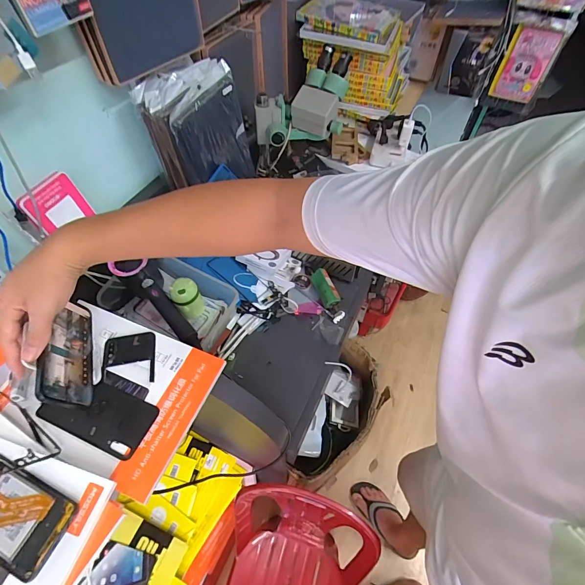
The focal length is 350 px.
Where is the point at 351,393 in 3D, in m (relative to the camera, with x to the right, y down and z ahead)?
(0.221, 0.381, 1.305)

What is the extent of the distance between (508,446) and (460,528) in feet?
0.58

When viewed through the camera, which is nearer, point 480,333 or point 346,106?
point 480,333

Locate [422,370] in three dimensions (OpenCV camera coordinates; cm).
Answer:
(60.2, 36.2, 161.3)

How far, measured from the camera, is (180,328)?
64.9cm

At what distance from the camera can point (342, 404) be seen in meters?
1.30

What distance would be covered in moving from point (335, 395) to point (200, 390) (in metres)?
0.90

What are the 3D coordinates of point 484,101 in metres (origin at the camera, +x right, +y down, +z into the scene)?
(0.752, -0.749, 1.359)

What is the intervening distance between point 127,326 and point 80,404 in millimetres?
137

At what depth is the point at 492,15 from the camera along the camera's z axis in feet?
3.58

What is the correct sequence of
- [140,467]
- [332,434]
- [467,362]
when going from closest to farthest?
[467,362], [140,467], [332,434]

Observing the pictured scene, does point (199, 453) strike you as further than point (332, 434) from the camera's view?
No

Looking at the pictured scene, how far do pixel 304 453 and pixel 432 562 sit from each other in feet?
2.13

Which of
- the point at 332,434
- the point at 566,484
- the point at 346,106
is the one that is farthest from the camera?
the point at 332,434

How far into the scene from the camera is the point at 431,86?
53.14 inches

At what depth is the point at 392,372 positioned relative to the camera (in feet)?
5.14

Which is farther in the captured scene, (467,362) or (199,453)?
(199,453)

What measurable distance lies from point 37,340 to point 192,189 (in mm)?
246

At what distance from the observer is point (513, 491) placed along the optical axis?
27.2cm

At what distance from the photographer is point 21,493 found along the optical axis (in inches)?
14.95

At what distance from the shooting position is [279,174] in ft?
3.58

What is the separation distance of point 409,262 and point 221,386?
13.64 inches

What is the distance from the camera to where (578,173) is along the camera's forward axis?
0.637ft
